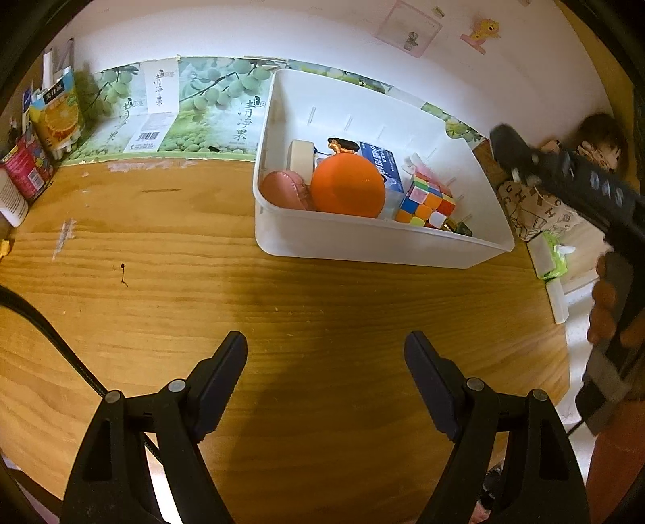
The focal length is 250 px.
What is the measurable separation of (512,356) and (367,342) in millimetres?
271

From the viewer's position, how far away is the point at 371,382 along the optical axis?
0.213 meters

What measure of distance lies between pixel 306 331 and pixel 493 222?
27.9 centimetres

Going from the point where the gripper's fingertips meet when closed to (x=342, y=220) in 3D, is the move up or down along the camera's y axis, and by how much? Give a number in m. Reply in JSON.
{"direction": "up", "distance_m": 0.068}

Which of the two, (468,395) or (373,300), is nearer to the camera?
(468,395)

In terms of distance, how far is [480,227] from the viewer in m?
0.295

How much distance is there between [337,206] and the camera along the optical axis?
0.681ft

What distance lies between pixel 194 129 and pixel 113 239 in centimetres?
18.2

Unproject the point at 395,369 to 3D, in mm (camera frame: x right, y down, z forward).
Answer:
(72, 99, 225)

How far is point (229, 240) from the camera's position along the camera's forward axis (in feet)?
0.736

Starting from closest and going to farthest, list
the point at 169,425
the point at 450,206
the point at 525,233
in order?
the point at 169,425 → the point at 450,206 → the point at 525,233

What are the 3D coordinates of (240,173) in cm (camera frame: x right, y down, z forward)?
(-9.5, -11.1, 25.9)

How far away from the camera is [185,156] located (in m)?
0.245

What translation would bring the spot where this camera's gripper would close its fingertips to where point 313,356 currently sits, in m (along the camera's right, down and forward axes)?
(-0.008, 0.042, 0.077)

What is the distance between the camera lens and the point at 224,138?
0.272 m

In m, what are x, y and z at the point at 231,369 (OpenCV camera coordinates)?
(-0.038, 0.042, 0.093)

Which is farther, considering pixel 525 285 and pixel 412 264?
pixel 525 285

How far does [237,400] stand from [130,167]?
289 mm

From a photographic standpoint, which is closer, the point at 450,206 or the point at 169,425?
the point at 169,425

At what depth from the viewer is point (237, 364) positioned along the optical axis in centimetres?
9.9

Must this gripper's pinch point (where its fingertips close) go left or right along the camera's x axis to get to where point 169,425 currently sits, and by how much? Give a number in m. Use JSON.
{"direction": "left", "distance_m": 0.046}

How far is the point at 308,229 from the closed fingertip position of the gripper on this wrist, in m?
0.083

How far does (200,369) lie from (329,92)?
0.346 meters

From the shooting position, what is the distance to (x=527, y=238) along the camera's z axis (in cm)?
41.8

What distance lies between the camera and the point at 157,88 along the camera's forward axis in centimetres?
21.9

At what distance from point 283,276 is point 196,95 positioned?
0.953ft

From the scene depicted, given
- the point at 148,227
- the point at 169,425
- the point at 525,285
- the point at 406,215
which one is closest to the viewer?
the point at 169,425
